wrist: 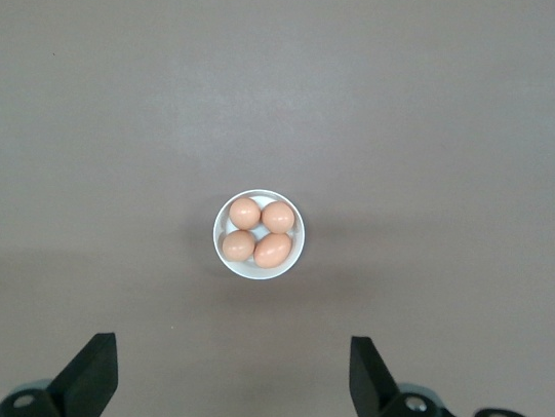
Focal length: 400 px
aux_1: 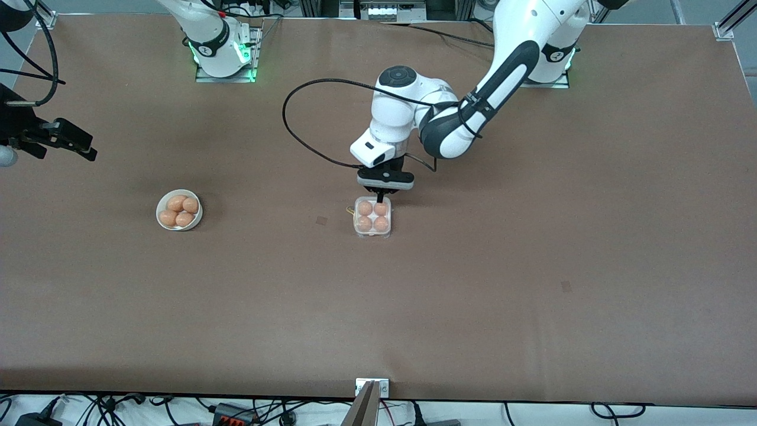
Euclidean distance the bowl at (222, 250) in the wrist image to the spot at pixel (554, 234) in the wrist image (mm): 468
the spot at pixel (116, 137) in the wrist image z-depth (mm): 541
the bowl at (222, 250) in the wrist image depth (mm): 526
